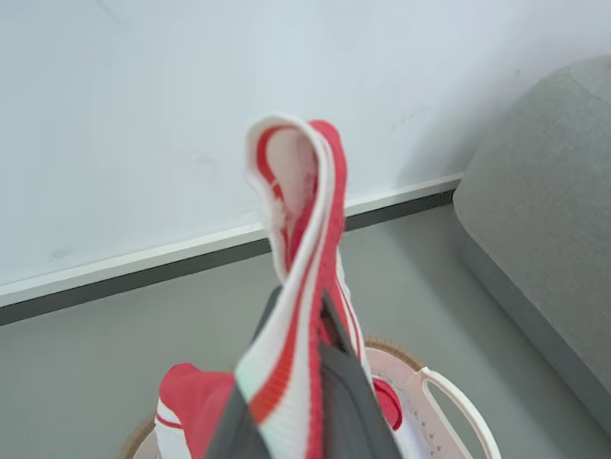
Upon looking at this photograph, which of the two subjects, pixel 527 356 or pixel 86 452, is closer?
pixel 86 452

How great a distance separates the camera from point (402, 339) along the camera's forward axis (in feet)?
1.81

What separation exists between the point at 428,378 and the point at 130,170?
0.39 meters

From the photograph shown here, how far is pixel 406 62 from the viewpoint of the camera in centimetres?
50.2

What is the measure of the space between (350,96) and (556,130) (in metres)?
0.24

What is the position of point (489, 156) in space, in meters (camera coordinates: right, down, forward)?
(0.244, -0.096, 0.517)

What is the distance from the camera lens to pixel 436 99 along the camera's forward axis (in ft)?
1.88

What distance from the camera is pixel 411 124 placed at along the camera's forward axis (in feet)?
1.92

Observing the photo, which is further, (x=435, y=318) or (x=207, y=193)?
(x=435, y=318)

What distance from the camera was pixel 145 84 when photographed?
38.1cm

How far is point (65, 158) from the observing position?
1.290 feet

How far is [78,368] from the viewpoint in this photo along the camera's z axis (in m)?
0.46

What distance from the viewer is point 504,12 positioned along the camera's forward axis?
1.687ft

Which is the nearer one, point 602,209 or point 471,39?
point 602,209

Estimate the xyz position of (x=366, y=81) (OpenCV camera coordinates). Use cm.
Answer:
(7.6, -18.5, 49.6)

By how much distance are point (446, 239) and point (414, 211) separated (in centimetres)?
8.0

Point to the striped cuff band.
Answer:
(298, 202)

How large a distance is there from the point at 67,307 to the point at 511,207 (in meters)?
0.62
